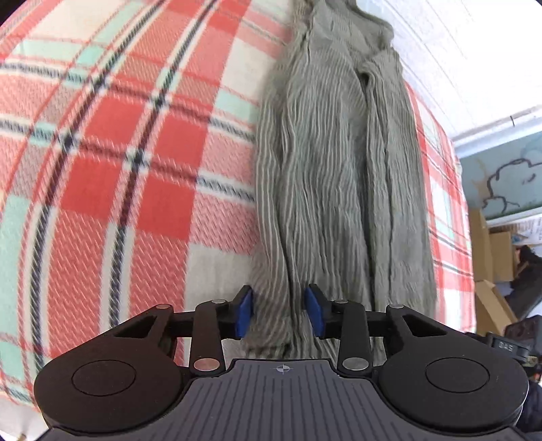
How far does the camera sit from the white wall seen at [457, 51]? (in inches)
around 14.3 inches

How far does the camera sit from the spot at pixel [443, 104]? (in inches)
around 21.4 inches

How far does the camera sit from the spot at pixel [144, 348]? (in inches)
around 2.4 inches

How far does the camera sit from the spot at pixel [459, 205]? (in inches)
around 18.9 inches

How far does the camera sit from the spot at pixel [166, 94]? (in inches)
around 5.2 inches

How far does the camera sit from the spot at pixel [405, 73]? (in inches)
around 19.1 inches

